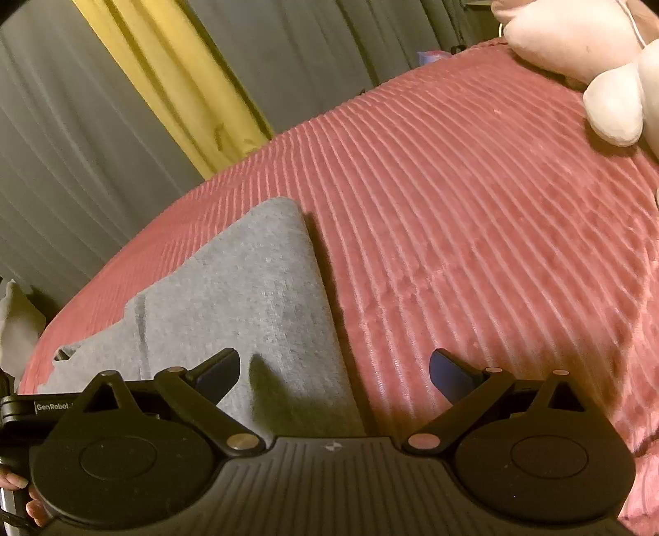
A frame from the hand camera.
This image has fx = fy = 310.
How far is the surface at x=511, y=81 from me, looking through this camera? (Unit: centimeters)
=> I'd say 27.5 centimeters.
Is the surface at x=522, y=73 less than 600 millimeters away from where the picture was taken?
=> yes
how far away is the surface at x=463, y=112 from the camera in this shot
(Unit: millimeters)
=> About 287 millimeters.
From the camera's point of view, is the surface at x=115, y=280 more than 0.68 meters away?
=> no
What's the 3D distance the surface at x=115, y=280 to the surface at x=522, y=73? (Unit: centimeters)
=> I get 70.6 centimeters.
